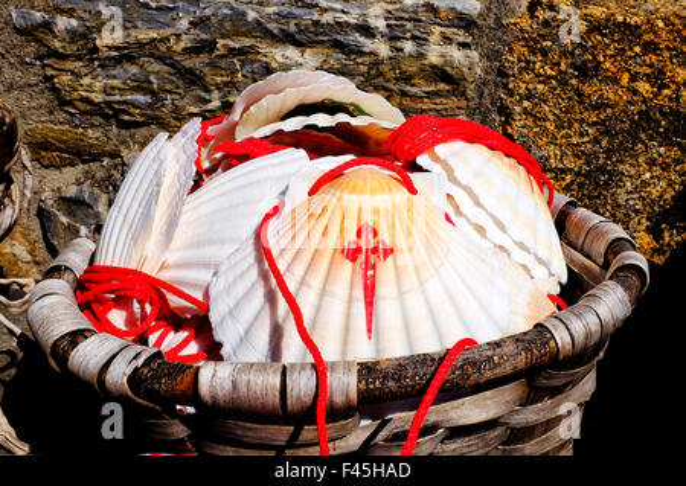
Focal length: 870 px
Guess how far the scallop shell at <404, 279> is from the lens. (in centimetres)

31.5

If you measured straight from the scallop shell at <404, 279> to the wicker basket at <285, 395> with a ruler, what would you get? (in centimetres)

7.0

What is the real-world size of the scallop shell at <404, 279> at its longest? (in centimetres)

11.9

Quick question, how long is the red cross painted on shell at <368, 264>? (in centimetres)

4.2

Planning a pinch grasp on the red cross painted on shell at <368, 264>: how wide is it? (in centimetres)

1.6

